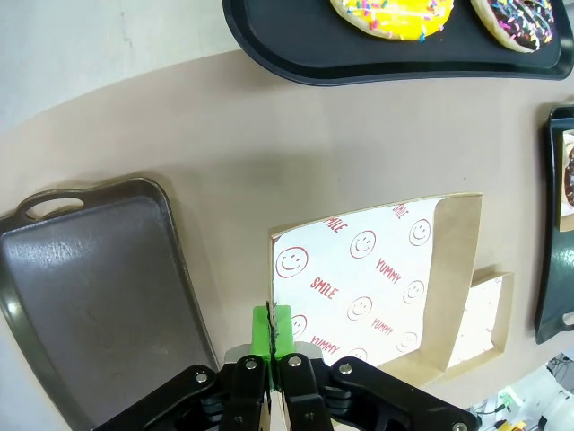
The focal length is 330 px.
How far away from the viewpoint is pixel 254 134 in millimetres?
320

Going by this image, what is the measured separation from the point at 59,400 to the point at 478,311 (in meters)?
0.630

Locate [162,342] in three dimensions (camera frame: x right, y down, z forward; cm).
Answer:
(-14.1, 14.4, 35.3)

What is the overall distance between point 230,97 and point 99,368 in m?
0.376

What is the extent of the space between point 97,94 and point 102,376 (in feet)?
1.163

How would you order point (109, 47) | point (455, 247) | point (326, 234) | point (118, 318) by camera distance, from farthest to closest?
point (118, 318) → point (109, 47) → point (455, 247) → point (326, 234)

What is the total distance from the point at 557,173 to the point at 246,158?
41.8 cm

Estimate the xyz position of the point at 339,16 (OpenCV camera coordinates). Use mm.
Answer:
(58, -205, 277)

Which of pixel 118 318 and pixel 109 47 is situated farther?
pixel 118 318

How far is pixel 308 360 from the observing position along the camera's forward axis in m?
0.100

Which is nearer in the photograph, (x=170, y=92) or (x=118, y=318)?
(x=170, y=92)

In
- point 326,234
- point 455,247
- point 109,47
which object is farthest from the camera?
point 109,47

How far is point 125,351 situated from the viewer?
35.3cm

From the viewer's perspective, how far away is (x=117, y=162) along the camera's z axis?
309 millimetres

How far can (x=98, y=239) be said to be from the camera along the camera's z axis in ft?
1.053

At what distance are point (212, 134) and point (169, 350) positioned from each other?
0.256 meters

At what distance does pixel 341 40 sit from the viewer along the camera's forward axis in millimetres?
287

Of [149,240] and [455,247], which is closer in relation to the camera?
[455,247]

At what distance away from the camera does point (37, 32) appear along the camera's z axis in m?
0.260

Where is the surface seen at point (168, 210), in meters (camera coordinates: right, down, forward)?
(-0.115, -0.012, 0.319)

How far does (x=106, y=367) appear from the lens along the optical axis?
0.356m

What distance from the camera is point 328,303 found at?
0.573 feet

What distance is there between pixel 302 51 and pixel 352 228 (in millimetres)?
208
